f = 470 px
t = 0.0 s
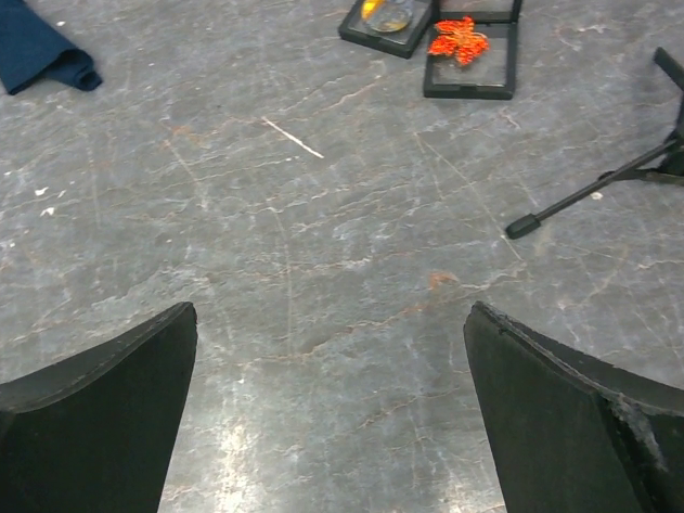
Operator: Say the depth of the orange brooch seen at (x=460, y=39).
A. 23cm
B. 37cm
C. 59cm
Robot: B
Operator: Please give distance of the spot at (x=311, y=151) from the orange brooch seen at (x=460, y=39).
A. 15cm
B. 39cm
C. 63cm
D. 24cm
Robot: A
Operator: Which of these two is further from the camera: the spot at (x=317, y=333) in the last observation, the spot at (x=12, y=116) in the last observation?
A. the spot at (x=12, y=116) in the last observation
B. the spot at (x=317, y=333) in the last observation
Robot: A
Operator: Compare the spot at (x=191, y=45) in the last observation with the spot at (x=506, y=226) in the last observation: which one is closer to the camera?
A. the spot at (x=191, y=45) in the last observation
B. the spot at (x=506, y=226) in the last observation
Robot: B
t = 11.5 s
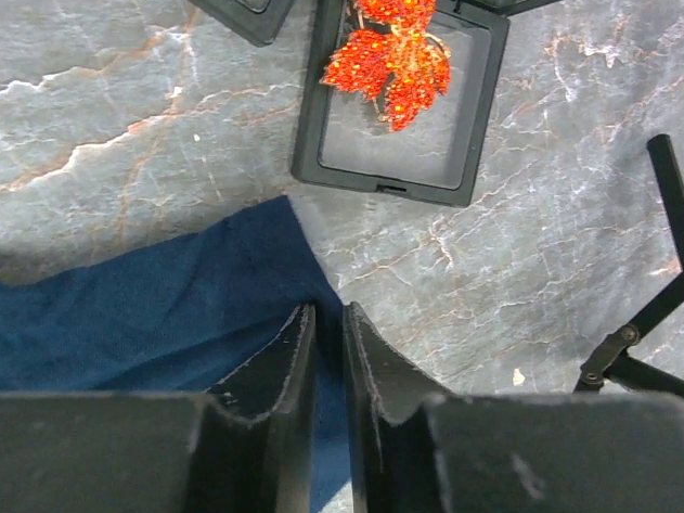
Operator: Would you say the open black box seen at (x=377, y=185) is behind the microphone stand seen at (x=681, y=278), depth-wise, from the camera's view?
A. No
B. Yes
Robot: A
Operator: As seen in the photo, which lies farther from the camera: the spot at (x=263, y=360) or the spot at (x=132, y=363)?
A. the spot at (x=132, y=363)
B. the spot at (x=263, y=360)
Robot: A
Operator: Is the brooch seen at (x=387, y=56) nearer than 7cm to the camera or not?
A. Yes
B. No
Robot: B
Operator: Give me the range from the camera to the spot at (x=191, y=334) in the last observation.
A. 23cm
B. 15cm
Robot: B
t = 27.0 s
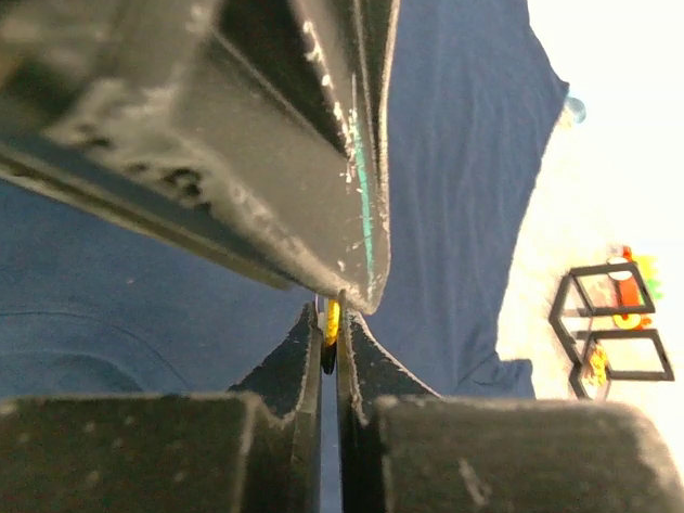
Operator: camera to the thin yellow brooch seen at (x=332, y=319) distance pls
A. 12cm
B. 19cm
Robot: A
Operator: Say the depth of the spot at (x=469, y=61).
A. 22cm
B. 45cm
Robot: B
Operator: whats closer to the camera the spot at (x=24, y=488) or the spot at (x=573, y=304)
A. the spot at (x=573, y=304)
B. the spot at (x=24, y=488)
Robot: B
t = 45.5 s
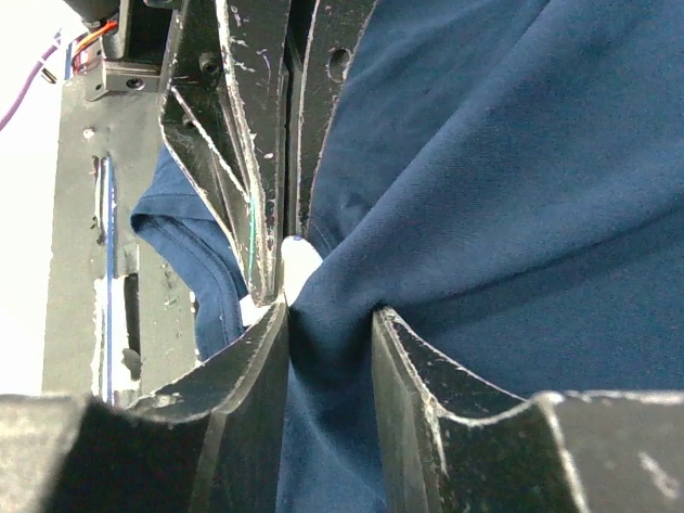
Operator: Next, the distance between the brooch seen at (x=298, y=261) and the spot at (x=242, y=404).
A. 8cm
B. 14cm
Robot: A
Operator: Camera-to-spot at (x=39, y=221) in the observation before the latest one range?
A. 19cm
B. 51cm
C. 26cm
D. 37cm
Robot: A
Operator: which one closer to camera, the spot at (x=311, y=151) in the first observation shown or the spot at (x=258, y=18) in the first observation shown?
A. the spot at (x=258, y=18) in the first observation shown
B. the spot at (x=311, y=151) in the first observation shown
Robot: B
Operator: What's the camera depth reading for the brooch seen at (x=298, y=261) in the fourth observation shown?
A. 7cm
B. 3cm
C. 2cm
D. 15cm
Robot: D
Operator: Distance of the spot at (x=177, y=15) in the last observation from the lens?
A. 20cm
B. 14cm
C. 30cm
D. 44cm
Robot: B
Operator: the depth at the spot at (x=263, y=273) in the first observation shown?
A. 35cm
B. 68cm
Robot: A
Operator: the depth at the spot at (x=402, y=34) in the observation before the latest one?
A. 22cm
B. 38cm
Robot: B
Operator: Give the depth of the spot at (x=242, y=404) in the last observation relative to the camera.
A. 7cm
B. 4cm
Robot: A
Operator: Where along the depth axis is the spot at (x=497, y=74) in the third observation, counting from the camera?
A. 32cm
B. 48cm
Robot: B
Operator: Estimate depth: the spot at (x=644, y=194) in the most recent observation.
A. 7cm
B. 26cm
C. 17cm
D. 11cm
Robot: C
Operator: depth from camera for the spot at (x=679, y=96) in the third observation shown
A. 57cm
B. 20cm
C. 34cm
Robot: A
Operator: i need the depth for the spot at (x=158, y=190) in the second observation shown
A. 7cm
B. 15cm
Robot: B
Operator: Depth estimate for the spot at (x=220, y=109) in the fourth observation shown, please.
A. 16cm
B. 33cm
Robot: A
